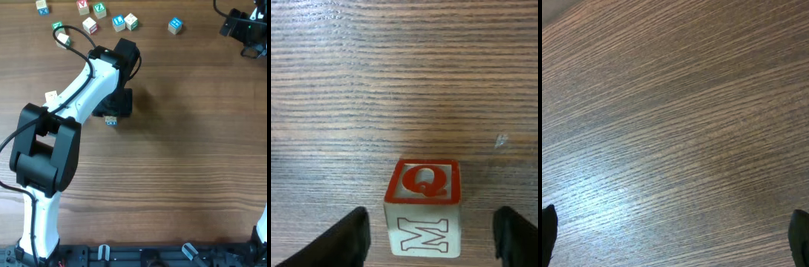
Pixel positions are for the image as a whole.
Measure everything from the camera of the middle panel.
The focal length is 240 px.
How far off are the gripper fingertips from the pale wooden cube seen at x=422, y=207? 10 millimetres.
